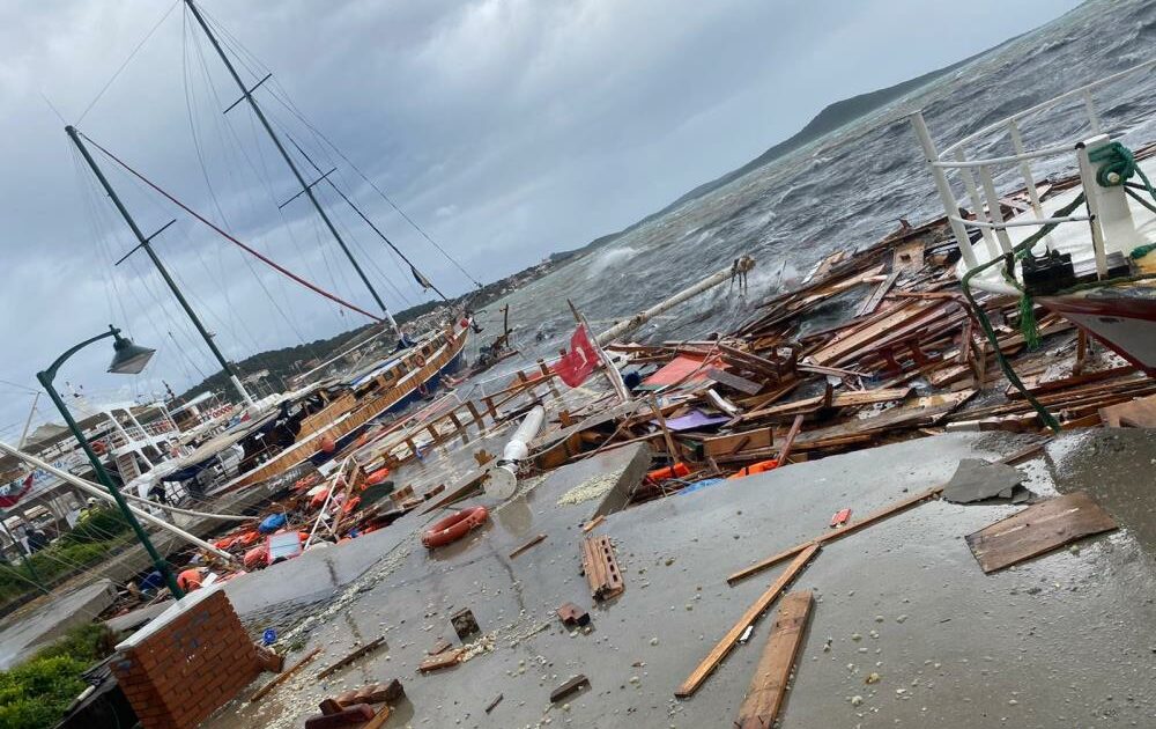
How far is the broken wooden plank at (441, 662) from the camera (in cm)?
509.8
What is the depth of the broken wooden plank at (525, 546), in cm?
663.9
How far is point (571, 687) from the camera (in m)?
4.11
